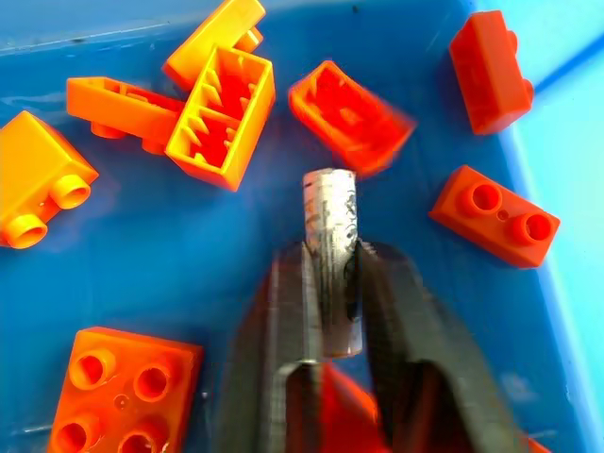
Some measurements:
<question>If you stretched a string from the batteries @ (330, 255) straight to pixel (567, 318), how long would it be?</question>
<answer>roughly 76 mm</answer>
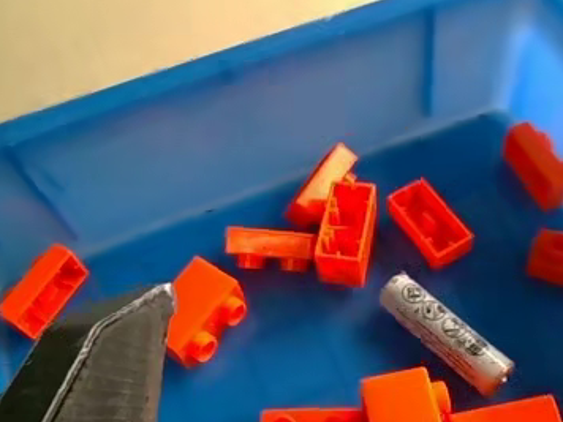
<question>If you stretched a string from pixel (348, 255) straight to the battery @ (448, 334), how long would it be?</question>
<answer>roughly 44 mm</answer>
